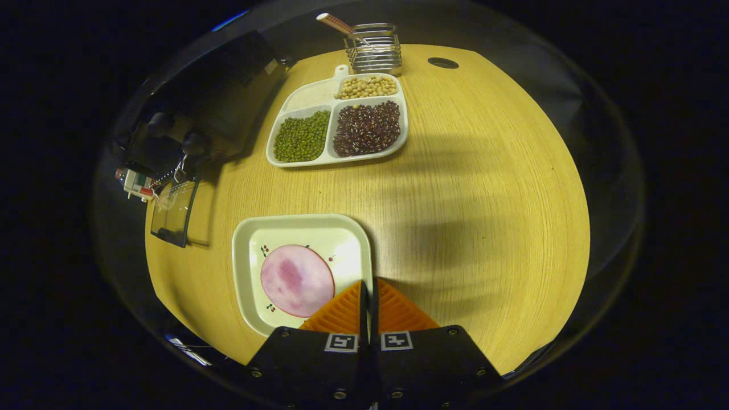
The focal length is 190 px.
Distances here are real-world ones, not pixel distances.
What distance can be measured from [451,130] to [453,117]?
25 millimetres

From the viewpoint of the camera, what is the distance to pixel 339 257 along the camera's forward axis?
0.524ft

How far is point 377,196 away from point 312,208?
0.07 m

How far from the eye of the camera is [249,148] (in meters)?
0.22

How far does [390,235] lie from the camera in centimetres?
16.1

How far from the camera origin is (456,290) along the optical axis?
13.6cm

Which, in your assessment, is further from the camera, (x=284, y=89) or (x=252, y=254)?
(x=284, y=89)

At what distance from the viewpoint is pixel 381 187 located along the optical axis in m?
0.17

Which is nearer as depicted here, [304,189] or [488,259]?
[488,259]

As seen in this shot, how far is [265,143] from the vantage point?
0.717 feet

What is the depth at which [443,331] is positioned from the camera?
0.203 feet

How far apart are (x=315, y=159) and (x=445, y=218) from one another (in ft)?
0.48

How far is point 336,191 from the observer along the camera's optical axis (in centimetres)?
18.1

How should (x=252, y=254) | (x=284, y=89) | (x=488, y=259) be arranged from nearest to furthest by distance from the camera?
1. (x=488, y=259)
2. (x=252, y=254)
3. (x=284, y=89)

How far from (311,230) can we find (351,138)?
0.12 m

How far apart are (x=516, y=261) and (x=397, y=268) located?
0.407 feet

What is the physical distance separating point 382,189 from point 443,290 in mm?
123

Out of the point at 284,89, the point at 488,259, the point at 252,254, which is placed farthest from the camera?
the point at 284,89

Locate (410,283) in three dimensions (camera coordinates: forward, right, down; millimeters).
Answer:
(148, 40, 76)

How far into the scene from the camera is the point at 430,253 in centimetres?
15.0

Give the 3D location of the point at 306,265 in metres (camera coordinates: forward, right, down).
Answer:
(0.161, -0.057, 0.061)

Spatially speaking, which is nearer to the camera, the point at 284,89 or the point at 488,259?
the point at 488,259

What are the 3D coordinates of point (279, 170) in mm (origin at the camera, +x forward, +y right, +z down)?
(202, -106, -55)
